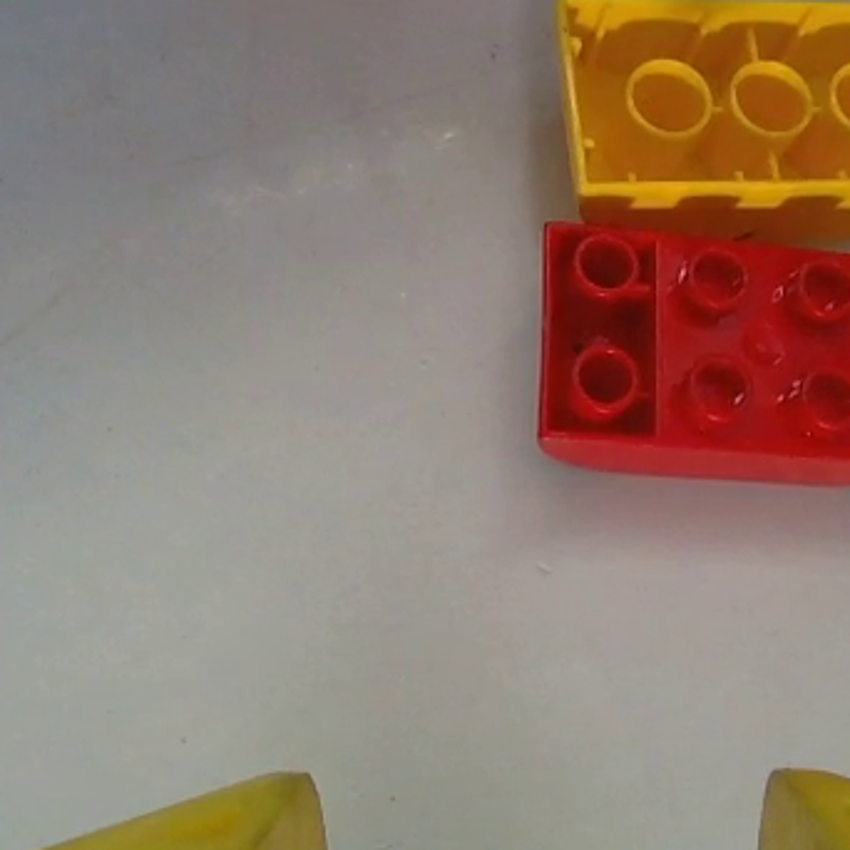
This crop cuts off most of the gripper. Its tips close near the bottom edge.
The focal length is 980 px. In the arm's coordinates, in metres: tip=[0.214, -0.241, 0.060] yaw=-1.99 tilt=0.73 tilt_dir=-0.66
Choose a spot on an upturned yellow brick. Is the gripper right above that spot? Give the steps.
Upturned yellow brick: pixel (769, 108)
Where the gripper would land: (476, 789)
Offset right in the image ≈ 0.041 m
Offset up in the image ≈ 0.098 m
Image right, in the arm's axes = (cos(yaw), sin(yaw)) = (cos(-1.99), sin(-1.99)) = (-0.407, -0.913)
Image up, in the arm's axes = (-sin(yaw), cos(yaw)) = (0.913, -0.407)
Move = offset right × image right + offset up × image up = 0.041 × (-0.407, -0.913) + 0.098 × (0.913, -0.407) = (0.073, -0.077) m
New position = tip + move = (0.214, -0.241) + (0.073, -0.077) = (0.287, -0.318) m
Distance to move = √(0.073² + (-0.077)²) = 0.106 m
Lined up (within 0.02 m)? 0.106 ≥ 0.02, so no
